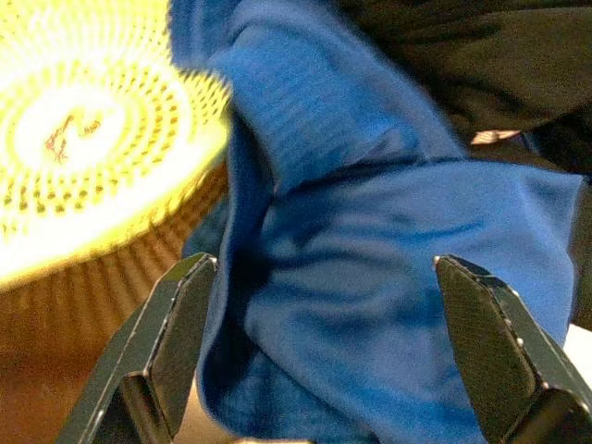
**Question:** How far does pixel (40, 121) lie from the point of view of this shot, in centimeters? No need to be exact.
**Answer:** 26

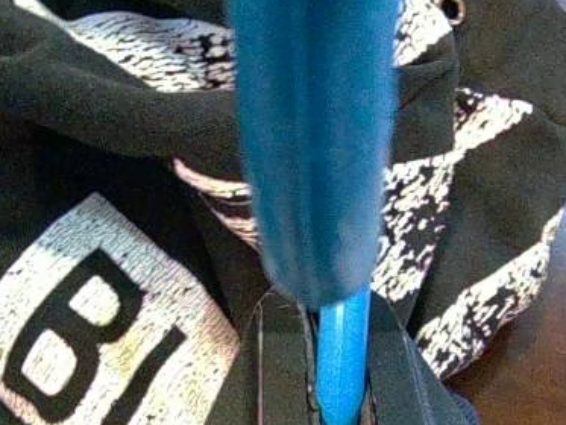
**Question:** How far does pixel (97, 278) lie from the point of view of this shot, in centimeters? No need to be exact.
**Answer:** 12

